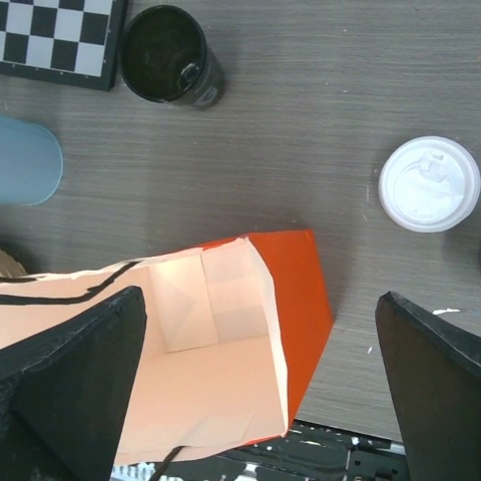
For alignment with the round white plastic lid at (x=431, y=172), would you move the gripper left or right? The answer is right.
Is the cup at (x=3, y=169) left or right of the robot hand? Left!
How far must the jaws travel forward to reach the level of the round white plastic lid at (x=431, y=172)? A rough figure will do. Roughly 242 millimetres.
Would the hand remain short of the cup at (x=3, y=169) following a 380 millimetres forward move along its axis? no
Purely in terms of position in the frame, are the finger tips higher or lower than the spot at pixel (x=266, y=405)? The finger tips are higher in the frame.
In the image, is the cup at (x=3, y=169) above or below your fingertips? In the image, the cup at (x=3, y=169) is above the fingertips.
